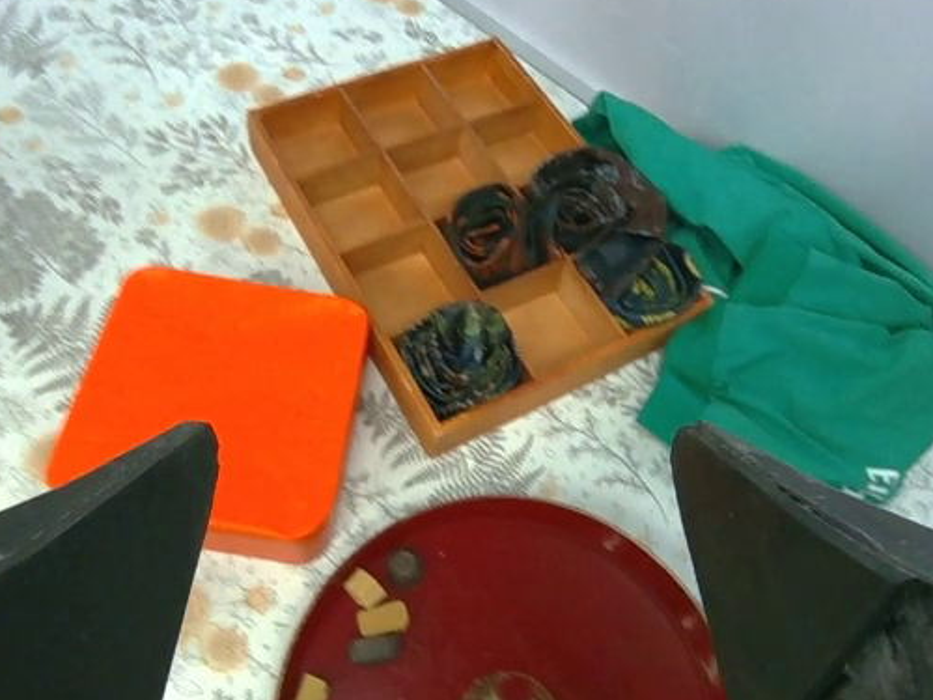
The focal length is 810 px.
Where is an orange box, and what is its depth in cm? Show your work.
Pixel: (230, 353)
Edges: (81, 385), (348, 437)
Span in the image = √((348 - 81)² + (437 - 385)²) = 272 px
Physical span ≈ 18.5 cm
Distance from the camera = focal length · physical span / span in the image = 810 · 18.5 / 272 = 55.1 cm
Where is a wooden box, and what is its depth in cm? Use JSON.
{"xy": [374, 148], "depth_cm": 71.0}
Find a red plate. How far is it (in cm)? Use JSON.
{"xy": [549, 680], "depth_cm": 53.6}
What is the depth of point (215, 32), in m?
0.819
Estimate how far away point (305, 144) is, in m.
0.746
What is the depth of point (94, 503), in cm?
10.1
